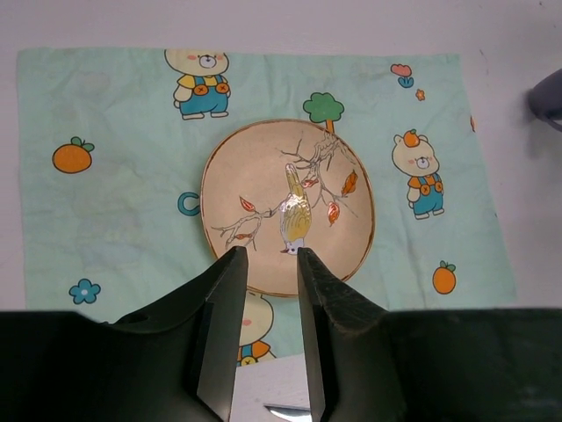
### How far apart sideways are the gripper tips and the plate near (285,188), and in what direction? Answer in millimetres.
9mm right

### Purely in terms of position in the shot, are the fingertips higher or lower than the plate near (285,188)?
Lower

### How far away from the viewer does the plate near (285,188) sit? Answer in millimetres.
Around 389mm

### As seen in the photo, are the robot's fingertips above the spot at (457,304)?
Yes

